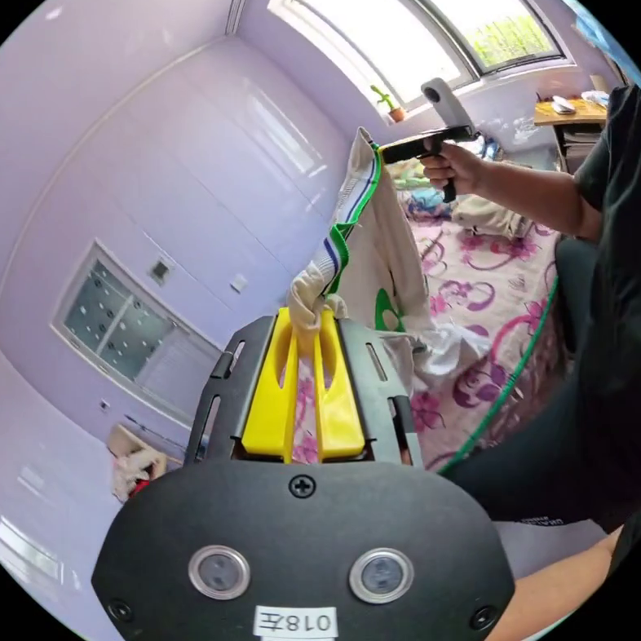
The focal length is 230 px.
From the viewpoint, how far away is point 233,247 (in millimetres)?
1888

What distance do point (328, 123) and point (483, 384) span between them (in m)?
2.666

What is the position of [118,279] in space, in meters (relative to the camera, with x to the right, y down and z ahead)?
(-1.762, -0.343, 1.505)

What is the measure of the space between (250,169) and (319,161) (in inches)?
28.21

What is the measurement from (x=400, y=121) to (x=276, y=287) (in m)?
1.981

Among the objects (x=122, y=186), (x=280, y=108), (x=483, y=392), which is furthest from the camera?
(x=280, y=108)

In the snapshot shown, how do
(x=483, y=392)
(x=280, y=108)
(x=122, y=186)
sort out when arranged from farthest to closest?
(x=280, y=108)
(x=122, y=186)
(x=483, y=392)

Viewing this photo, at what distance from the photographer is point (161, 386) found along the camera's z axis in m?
1.908

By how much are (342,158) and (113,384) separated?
129.75 inches

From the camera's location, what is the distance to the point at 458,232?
1114 mm

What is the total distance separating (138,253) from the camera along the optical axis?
1.516 metres

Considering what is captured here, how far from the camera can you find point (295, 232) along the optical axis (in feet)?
6.901

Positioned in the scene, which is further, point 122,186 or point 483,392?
point 122,186

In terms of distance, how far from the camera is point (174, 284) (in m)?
1.737

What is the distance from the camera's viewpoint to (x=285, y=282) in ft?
7.178

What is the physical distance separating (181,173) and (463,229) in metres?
2.151

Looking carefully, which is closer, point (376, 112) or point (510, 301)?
point (510, 301)

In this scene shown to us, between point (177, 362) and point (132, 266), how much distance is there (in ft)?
3.239

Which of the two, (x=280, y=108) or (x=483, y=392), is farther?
(x=280, y=108)

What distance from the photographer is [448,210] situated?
3.882 feet

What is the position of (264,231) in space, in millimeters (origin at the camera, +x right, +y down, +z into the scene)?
(-509, -818, 1970)

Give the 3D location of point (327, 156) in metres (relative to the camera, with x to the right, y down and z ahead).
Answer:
(0.091, -1.684, 2.014)

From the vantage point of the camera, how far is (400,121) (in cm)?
149.8
